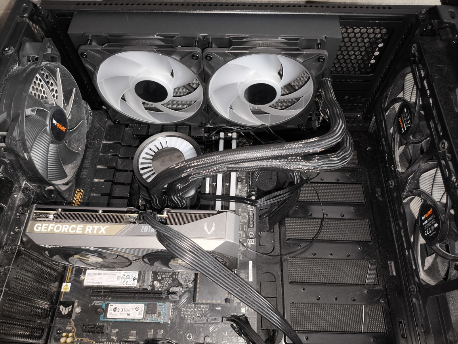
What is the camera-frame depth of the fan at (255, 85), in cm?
42.9
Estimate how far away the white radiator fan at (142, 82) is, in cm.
43.1
